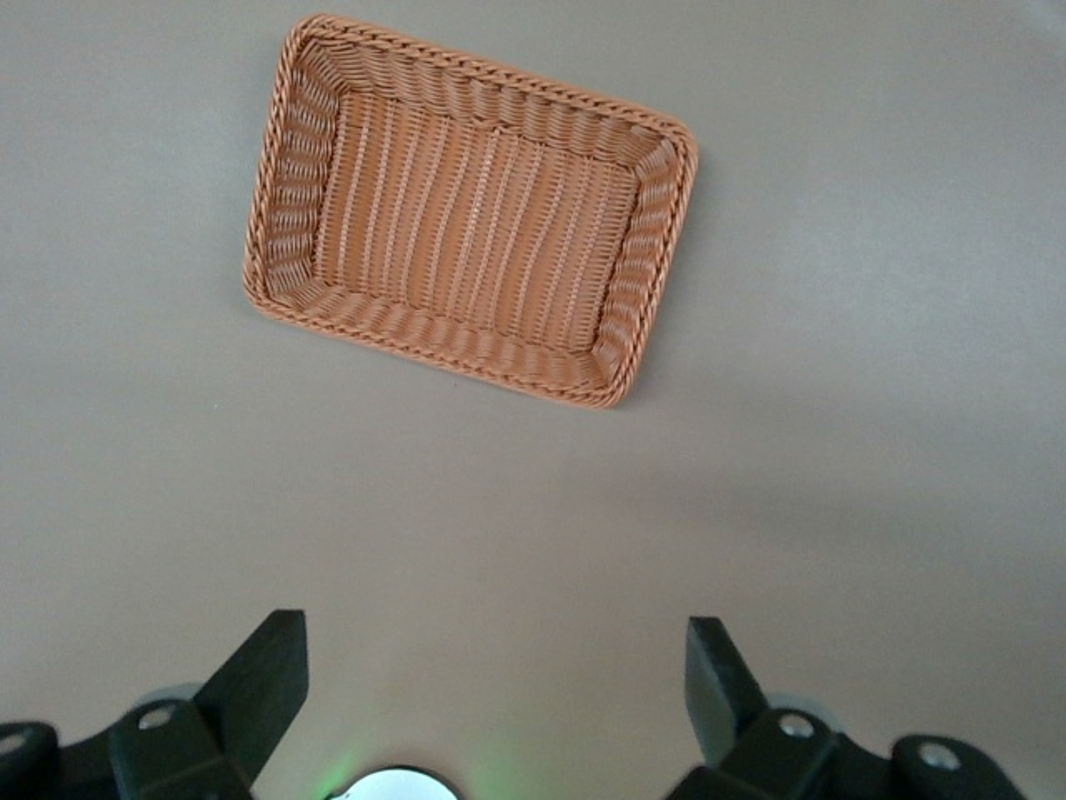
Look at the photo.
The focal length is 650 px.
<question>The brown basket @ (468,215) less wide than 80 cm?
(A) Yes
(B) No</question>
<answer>A</answer>
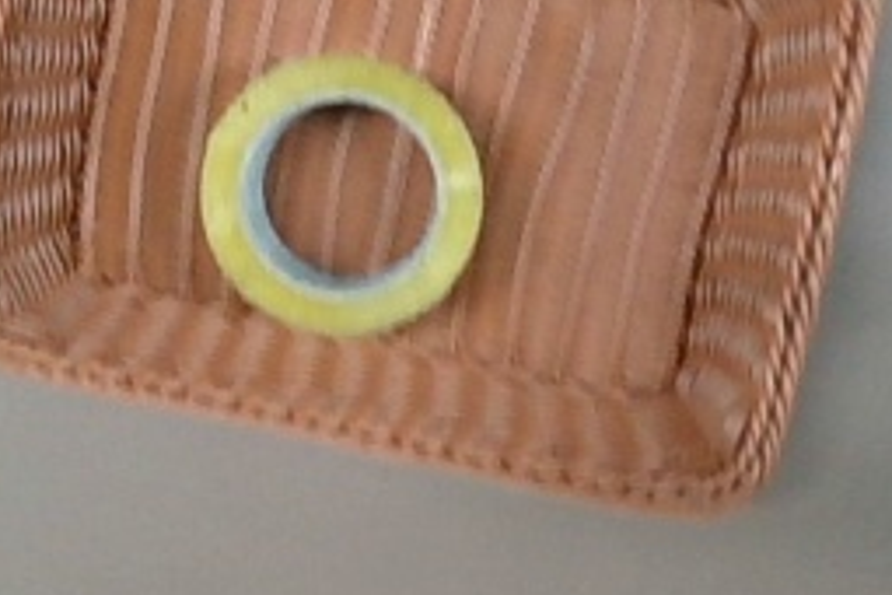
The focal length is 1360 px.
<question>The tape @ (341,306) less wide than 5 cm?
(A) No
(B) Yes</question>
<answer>A</answer>
